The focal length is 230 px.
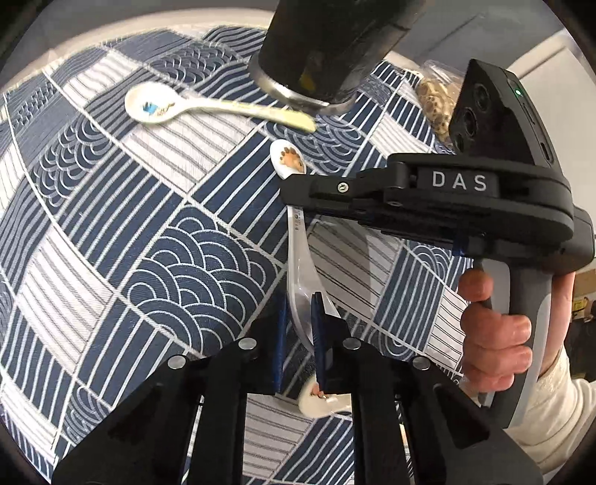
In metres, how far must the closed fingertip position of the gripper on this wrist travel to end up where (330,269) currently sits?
0.037

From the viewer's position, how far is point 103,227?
0.105m

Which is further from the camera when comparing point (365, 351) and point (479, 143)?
point (479, 143)

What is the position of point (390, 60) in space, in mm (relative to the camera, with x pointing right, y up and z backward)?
(173, 336, -299)

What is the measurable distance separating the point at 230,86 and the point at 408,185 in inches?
6.91

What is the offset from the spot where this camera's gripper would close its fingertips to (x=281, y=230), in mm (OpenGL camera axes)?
(-10, 43, -17)

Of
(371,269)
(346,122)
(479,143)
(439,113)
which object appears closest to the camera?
(479,143)

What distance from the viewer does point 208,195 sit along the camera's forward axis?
135mm

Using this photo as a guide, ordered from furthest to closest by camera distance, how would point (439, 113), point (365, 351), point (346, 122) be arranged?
point (439, 113) > point (346, 122) > point (365, 351)

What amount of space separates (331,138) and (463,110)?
0.115m

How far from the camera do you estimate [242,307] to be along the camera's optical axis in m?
0.128

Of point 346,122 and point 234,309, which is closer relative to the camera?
point 234,309

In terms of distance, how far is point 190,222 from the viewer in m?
0.128

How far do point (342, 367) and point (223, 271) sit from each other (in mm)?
88

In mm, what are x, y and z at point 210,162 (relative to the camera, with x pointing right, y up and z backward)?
(-58, 54, -141)

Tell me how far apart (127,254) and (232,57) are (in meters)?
0.207

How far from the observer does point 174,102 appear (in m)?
0.134

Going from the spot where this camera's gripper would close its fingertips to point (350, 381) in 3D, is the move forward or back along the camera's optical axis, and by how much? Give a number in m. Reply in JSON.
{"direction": "back", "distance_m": 0.068}

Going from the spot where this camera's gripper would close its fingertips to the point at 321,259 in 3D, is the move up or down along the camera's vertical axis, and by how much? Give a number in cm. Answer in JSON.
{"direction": "up", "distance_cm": 2.3}

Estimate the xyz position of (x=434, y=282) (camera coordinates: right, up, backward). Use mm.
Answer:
(134, -39, -192)

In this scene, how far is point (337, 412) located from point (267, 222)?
0.144 metres

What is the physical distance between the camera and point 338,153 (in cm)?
18.2

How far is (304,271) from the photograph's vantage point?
132mm

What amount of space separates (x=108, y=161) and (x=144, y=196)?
46mm

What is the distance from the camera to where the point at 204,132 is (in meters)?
0.143

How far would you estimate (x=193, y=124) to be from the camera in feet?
0.464
